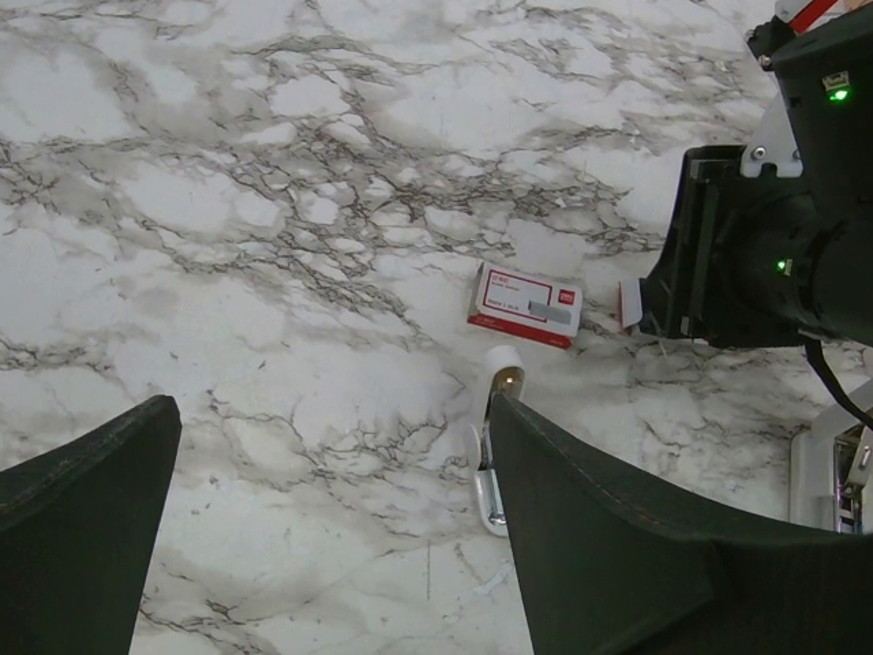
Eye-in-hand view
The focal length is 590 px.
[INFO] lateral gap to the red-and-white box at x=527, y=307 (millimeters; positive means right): 115
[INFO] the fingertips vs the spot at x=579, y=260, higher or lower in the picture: lower
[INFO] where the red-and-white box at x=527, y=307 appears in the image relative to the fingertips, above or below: above
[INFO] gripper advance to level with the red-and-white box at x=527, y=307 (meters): 0.174
